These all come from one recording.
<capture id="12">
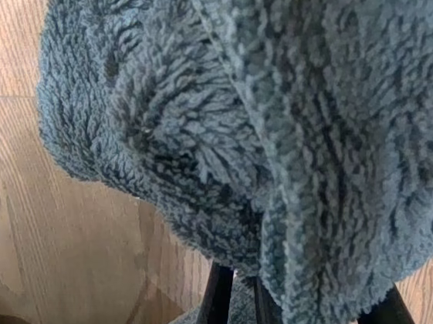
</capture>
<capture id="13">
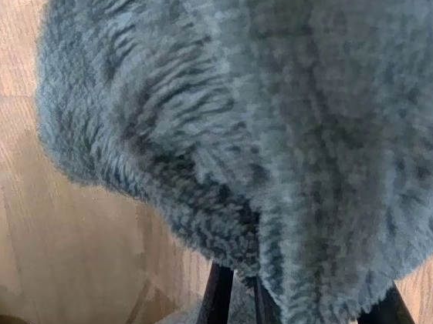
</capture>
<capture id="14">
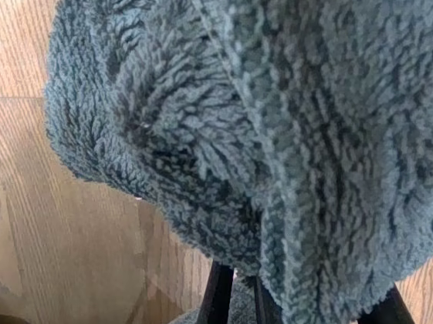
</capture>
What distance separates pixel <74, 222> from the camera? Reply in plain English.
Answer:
I'd estimate 489 mm.
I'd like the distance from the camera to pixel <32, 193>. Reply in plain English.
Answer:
Pixel <32, 193> sits about 483 mm away.
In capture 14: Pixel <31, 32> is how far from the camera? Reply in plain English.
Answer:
Around 432 mm.
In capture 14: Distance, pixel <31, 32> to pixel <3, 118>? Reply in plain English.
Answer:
I get 83 mm.
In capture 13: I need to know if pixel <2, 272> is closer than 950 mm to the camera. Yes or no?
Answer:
yes
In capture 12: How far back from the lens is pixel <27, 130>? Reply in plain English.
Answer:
Pixel <27, 130> sits about 463 mm away.
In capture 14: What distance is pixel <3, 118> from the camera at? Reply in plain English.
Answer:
460 mm from the camera.
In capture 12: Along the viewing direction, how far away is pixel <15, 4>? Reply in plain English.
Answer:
I'd estimate 426 mm.
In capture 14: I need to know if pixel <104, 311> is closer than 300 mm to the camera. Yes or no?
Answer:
no
